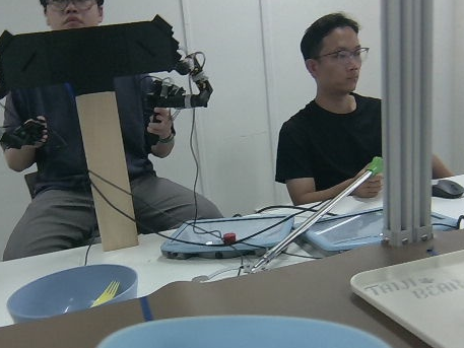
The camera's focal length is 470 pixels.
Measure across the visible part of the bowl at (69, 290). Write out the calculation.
True size ≈ 19.3 cm
Edge pixels: (7, 304), (136, 275)
Apparent size = √((136 − 7)² + (304 − 275)²) = 132 px
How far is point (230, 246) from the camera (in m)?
1.022
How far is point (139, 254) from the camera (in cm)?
115.8
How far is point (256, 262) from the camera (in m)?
0.959
